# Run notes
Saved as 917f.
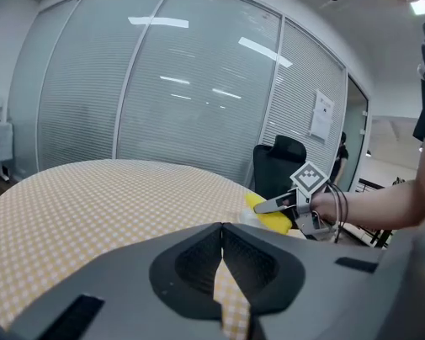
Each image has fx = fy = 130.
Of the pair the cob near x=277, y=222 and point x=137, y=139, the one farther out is point x=137, y=139.
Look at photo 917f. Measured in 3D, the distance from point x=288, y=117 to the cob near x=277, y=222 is 103 cm.
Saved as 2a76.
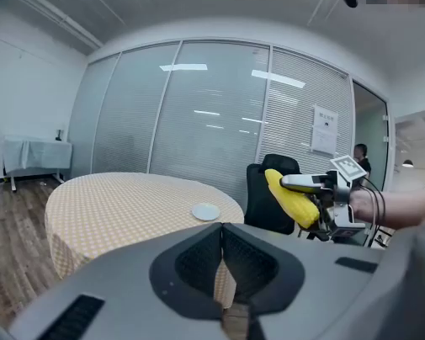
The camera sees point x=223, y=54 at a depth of 110 cm.
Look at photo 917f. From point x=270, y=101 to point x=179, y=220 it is 105 cm.
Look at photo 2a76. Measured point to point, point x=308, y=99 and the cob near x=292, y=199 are 142 cm apart.
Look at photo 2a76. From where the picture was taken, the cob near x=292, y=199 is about 22 cm away.
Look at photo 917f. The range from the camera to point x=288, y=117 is 96 cm.
